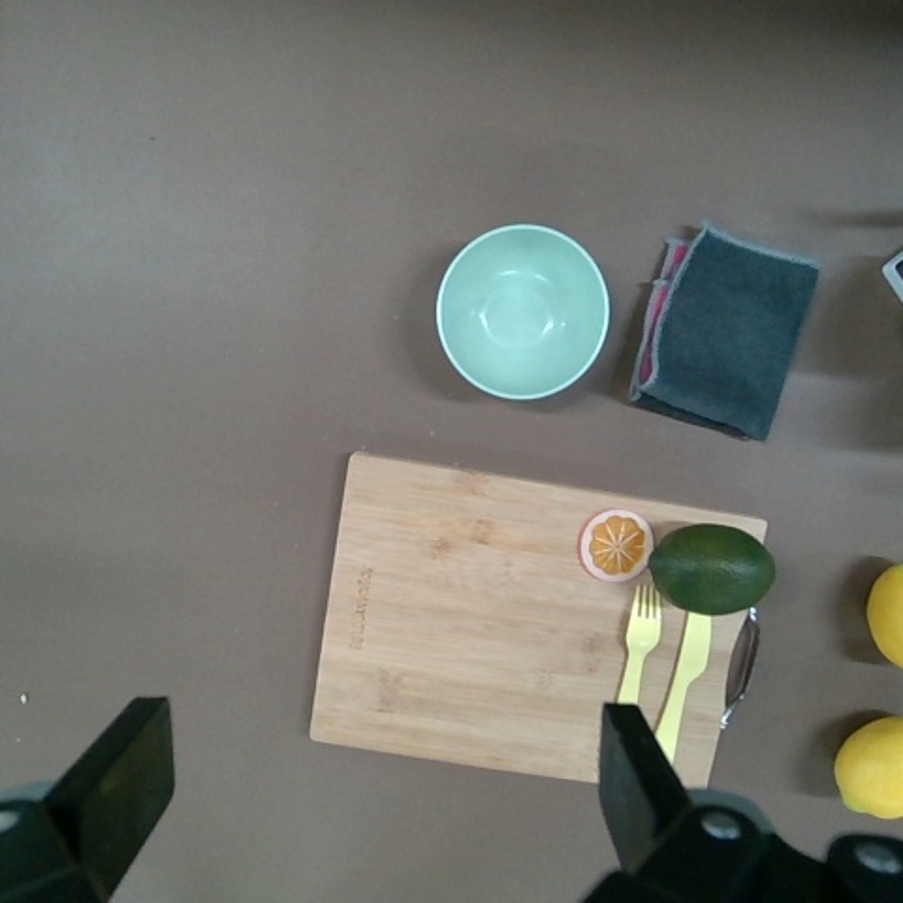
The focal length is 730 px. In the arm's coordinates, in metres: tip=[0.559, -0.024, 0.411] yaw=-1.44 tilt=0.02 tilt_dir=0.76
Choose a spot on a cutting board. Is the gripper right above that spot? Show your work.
Cutting board: pixel (471, 649)
Where the gripper would land: (427, 478)
Gap right in the image ≈ 0.033 m
Gap up in the image ≈ -0.139 m
Image right, in the arm's axes = (cos(yaw), sin(yaw)) = (cos(-1.44), sin(-1.44)) = (0.130, -0.991)
Image up, in the arm's axes = (-sin(yaw), cos(yaw)) = (0.991, 0.130)
Move = gap right · image right + gap up · image up = 0.033 · (0.130, -0.991) + (-0.139) · (0.991, 0.130) = (-0.133, -0.051) m
Target = tip + move = (0.559, -0.024) + (-0.133, -0.051) = (0.426, -0.075) m
Distance to move = √((-0.133)² + (-0.051)²) = 0.142 m
Lined up (within 0.02 m)? 0.142 ≥ 0.02, so no
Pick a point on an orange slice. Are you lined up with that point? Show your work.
Orange slice: pixel (617, 537)
Where the gripper would land: (427, 478)
Gap right in the image ≈ 0.147 m
Gap up in the image ≈ -0.047 m
Image right, in the arm's axes = (cos(yaw), sin(yaw)) = (cos(-1.44), sin(-1.44)) = (0.130, -0.991)
Image up, in the arm's axes = (-sin(yaw), cos(yaw)) = (0.991, 0.130)
Move = gap right · image right + gap up · image up = 0.147 · (0.130, -0.991) + (-0.047) · (0.991, 0.130) = (-0.027, -0.152) m
Target = tip + move = (0.559, -0.024) + (-0.027, -0.152) = (0.532, -0.176) m
Distance to move = √((-0.027)² + (-0.152)²) = 0.154 m
Lined up (within 0.02 m)? 0.154 ≥ 0.02, so no
